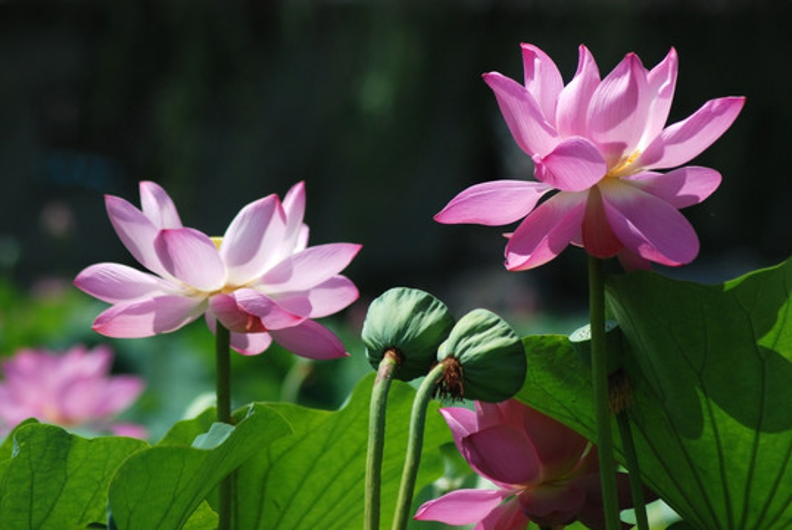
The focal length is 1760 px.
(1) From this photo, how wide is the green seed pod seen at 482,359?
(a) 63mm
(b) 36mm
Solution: a
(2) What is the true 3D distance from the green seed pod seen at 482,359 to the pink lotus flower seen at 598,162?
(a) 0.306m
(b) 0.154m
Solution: b
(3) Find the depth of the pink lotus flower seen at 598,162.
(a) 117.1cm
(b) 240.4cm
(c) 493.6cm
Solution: a
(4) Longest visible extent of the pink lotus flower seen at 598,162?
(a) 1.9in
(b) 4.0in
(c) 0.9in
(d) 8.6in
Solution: d
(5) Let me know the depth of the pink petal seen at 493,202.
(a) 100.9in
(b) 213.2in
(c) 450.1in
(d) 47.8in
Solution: d
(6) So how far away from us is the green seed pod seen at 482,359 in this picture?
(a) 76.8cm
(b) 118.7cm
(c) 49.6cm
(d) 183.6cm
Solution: b
